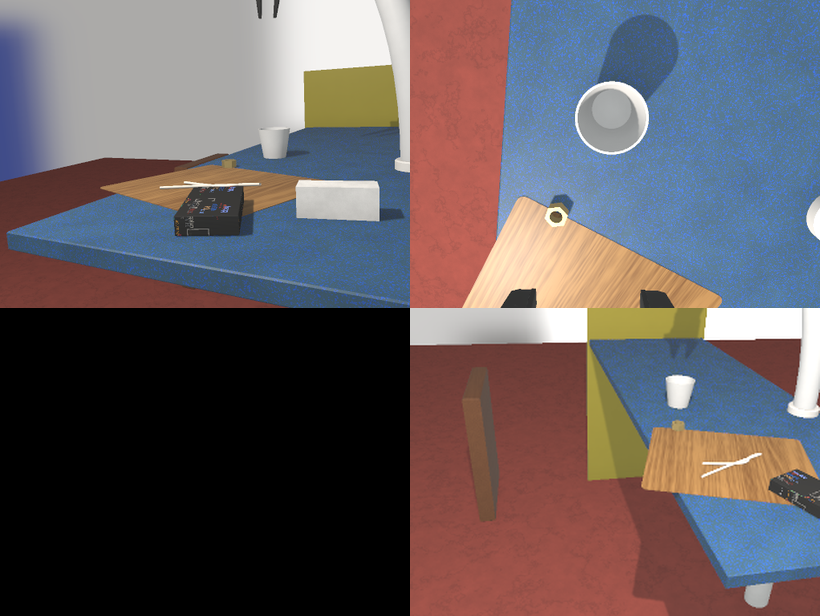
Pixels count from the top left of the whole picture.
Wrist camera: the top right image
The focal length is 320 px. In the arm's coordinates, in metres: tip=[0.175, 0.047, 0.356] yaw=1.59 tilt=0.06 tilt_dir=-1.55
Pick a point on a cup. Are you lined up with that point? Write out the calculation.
Cup: at (611, 117)
Spot straight below the gripper: (606, 111)
Error right in the picture ~ 0.009 m
Error up in the picture ~ -0.009 m
Picture right, in the arm's axes = (cos(yaw), sin(yaw)) = (cos(1.59), sin(1.59)) = (-0.019, 1.000)
Picture up, in the arm's axes = (-sin(yaw), cos(yaw)) = (-1.000, -0.019)
Move = error right * picture right + error up * picture up = 0.009 * (-0.019, 1.000) + (-0.009) * (-1.000, -0.019) = (0.009, 0.009) m
Goal = tip + move = (0.175, 0.047) + (0.009, 0.009) = (0.184, 0.056) m
Length of the move = sqrt(0.009**2 + 0.009**2) = 0.013 m
Lined up (within 0.02 m)? 0.013 < 0.02, so yes
